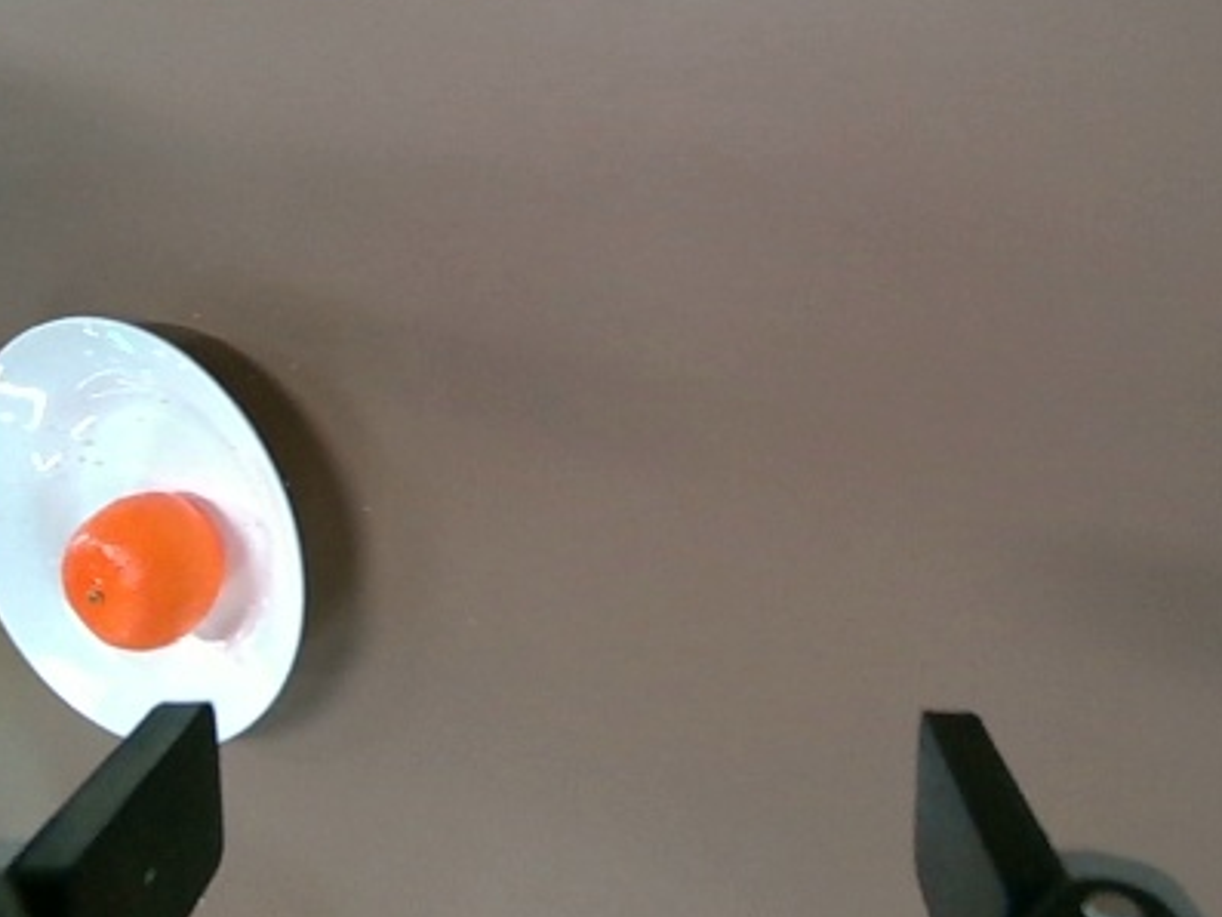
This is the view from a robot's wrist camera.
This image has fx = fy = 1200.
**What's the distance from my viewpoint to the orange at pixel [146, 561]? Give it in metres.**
0.556 metres.

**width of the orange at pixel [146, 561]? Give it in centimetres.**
7.2 centimetres.

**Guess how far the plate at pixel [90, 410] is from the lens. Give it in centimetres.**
61.1 centimetres.

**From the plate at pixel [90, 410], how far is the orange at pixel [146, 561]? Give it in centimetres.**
10.1 centimetres.

